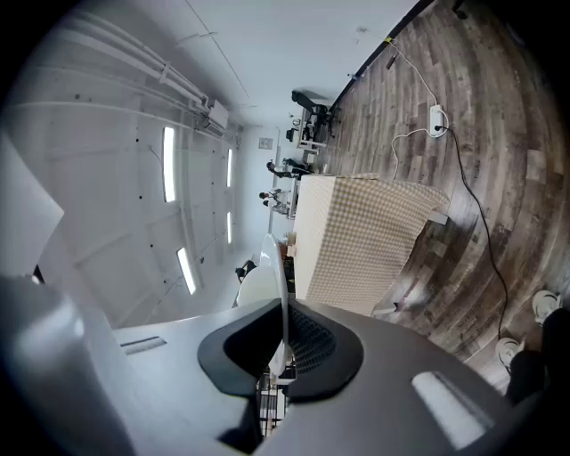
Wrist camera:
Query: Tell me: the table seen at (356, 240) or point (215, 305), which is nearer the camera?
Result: the table seen at (356, 240)
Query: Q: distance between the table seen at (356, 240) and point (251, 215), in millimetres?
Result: 5682 mm
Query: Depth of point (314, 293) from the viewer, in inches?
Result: 23.8 in
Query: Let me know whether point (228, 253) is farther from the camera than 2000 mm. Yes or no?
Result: yes
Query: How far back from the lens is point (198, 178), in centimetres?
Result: 333.1 cm
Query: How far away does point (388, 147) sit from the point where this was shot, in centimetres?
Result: 97.0 cm
